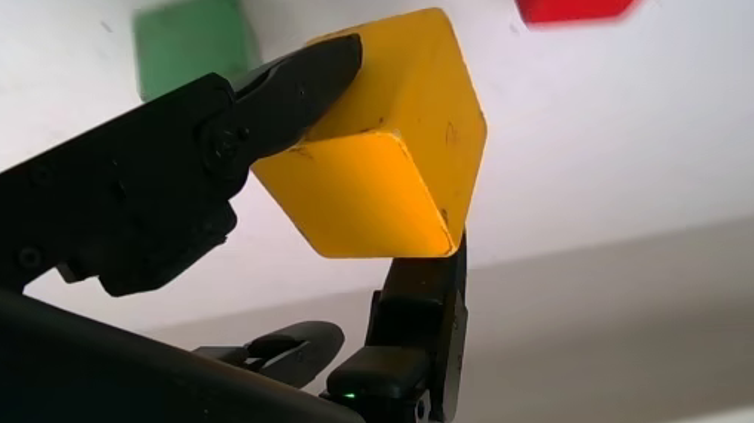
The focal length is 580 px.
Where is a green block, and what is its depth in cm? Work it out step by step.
Position in the image: (190, 39)
Edges: (136, 57), (250, 28)
Size in pixels = sqrt((250 - 136)^2 + (57 - 28)^2) = 118 px
Actual size: about 5.2 cm
Depth = focal length * actual size / size in pixels = 580 * 5.2 / 118 = 25.6 cm
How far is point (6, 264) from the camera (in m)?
0.073
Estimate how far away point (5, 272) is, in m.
0.073
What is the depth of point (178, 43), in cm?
25.2
